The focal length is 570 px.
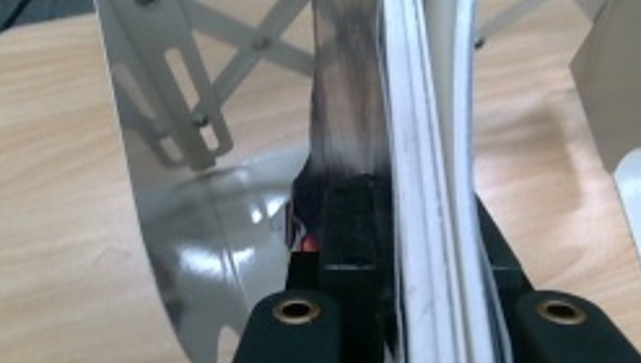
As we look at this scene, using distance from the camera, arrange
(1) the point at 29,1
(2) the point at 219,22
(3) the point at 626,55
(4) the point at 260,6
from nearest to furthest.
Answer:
(2) the point at 219,22
(3) the point at 626,55
(4) the point at 260,6
(1) the point at 29,1

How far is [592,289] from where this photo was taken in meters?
0.311

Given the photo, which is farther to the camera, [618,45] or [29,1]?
[29,1]

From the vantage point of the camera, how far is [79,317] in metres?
0.318

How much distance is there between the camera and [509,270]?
7.8cm

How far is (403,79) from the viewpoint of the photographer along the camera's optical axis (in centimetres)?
8.2

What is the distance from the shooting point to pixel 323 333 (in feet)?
0.227

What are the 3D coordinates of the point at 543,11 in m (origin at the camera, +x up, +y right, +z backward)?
(0.118, 0.156, -0.387)

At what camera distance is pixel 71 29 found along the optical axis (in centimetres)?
39.3

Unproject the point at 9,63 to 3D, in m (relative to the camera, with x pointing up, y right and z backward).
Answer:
(0.079, -0.208, -0.385)

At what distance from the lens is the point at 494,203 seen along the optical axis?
1.095 feet

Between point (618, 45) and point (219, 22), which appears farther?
point (618, 45)

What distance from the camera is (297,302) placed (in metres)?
0.076

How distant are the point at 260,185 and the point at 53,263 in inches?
5.03

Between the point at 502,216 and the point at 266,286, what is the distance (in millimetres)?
144

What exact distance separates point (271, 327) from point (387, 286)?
0.061 ft

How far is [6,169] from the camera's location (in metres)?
0.355

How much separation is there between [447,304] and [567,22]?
0.374 meters

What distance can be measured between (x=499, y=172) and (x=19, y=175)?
0.969 ft

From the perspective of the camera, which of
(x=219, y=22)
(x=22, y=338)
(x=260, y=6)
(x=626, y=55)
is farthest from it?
(x=260, y=6)

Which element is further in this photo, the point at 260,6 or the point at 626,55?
the point at 260,6

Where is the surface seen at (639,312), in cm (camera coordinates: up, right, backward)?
(-7.3, 17.9, -30.6)

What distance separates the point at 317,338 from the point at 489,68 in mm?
335
